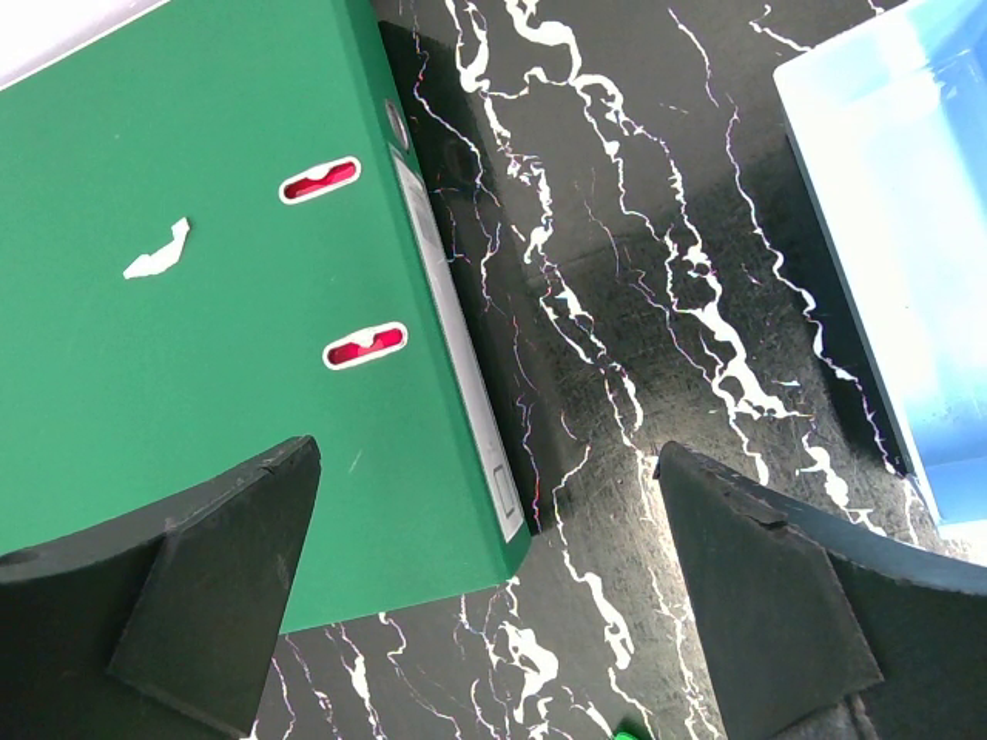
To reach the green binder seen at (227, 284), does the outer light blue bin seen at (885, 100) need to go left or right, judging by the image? left
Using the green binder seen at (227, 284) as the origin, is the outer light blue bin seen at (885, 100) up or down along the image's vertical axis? up
